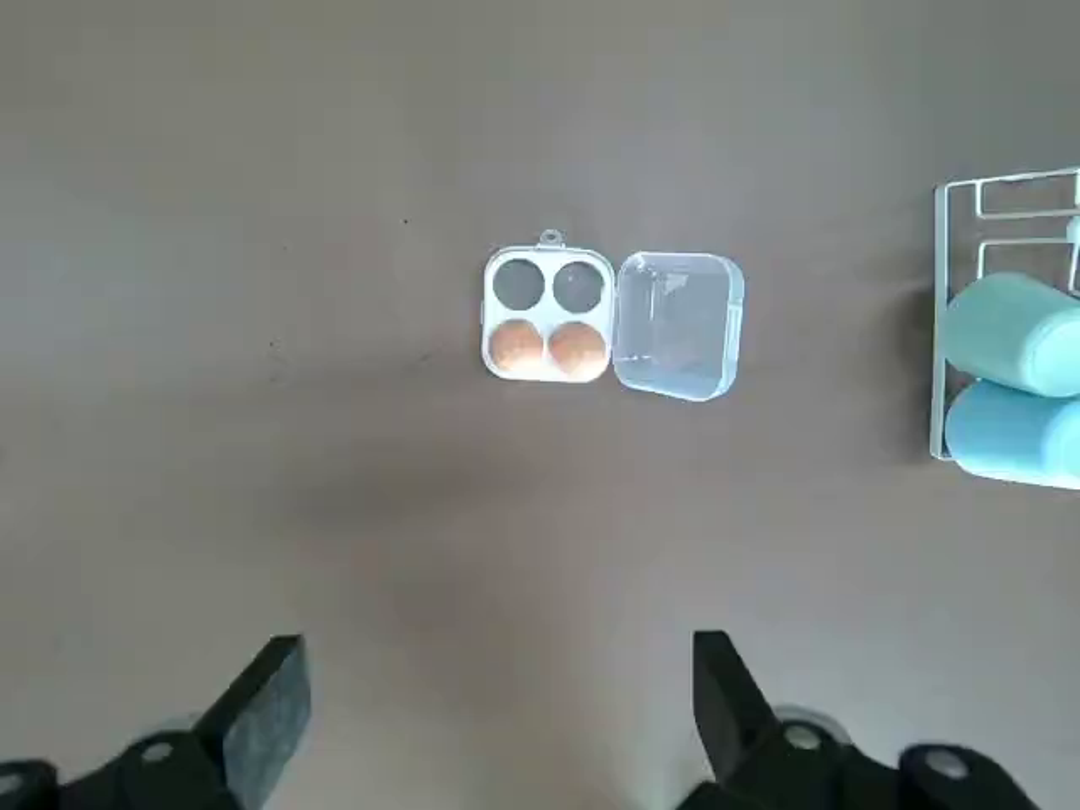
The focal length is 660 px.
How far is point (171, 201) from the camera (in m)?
0.52
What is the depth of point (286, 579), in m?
0.58
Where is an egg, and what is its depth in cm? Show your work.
Pixel: (579, 350)
Edge pixels: (557, 329), (600, 372)
Apparent span = sqrt((600 - 557)^2 + (372 - 329)^2) = 61 px
Physical span ≈ 4.7 cm
Distance from the camera = focal length * physical span / apparent span = 660 * 4.7 / 61 = 50.9 cm
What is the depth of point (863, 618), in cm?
58.1
